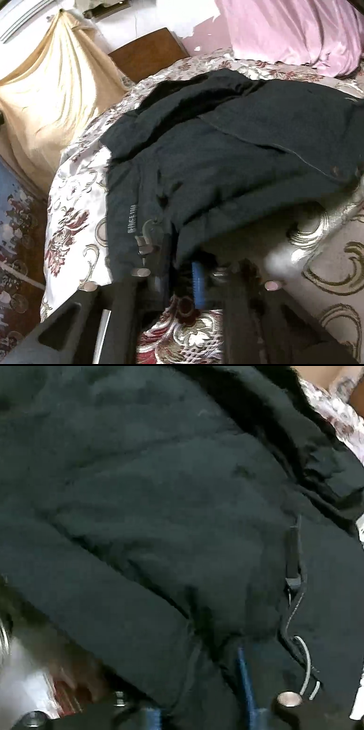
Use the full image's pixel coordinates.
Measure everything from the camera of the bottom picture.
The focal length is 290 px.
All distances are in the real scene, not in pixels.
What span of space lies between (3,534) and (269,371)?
478mm

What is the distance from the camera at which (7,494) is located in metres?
0.127

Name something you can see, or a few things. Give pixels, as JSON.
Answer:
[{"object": "cord", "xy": [307, 659]}]

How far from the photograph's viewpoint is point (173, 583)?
12.7 cm

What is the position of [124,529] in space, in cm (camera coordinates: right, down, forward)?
(-2.8, -0.9, 14.1)

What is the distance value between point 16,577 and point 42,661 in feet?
0.151

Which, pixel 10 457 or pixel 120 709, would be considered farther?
pixel 10 457

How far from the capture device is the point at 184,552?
0.470ft

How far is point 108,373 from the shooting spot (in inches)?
9.78

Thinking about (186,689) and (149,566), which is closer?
(186,689)

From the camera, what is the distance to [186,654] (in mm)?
103

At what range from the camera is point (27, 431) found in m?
0.158

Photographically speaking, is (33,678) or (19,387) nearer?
(33,678)

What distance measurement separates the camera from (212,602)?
12.6cm

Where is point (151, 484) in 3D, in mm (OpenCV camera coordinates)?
(-19, -40, 175)

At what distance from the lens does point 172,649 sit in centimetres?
10.1

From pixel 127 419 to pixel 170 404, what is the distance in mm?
77

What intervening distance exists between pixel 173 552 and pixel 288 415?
0.306m
